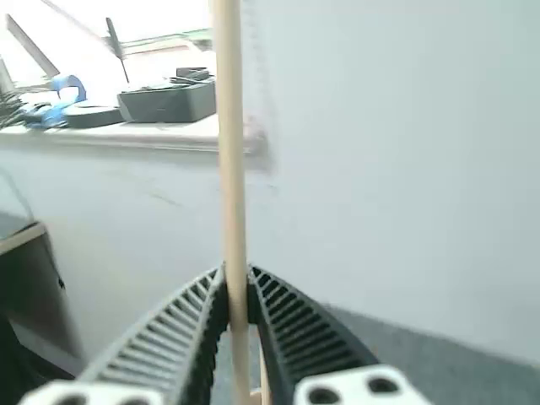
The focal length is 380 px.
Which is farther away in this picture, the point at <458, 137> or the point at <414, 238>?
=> The point at <414, 238>.
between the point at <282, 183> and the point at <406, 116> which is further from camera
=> The point at <282, 183>.
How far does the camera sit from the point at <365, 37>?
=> 0.414m.
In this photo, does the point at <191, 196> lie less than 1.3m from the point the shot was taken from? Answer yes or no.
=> Yes.
